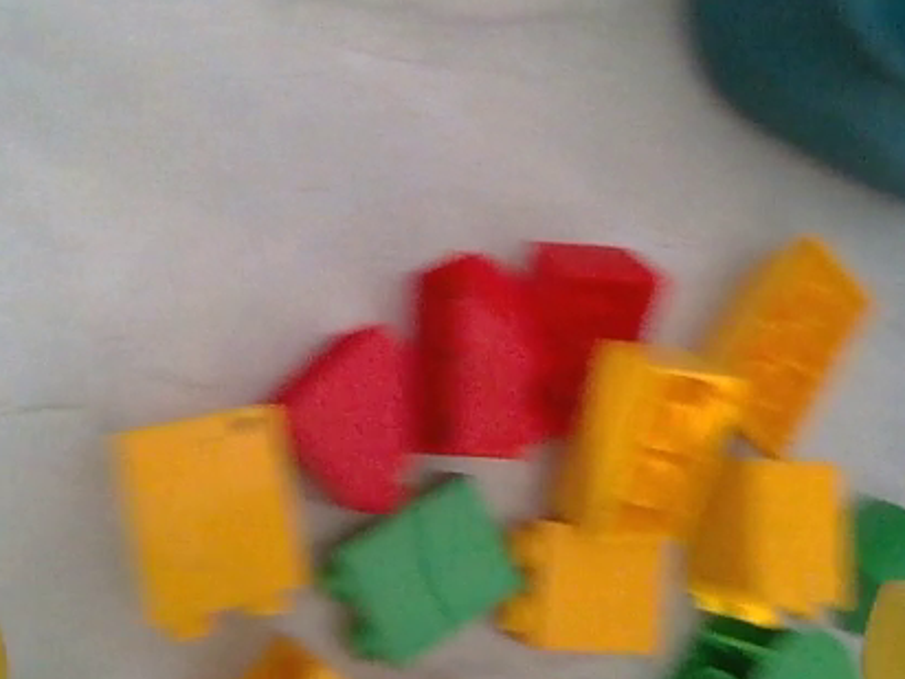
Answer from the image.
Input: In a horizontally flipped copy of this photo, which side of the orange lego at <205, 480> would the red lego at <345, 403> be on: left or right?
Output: left
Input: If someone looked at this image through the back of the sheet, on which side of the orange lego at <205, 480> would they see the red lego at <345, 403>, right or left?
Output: left
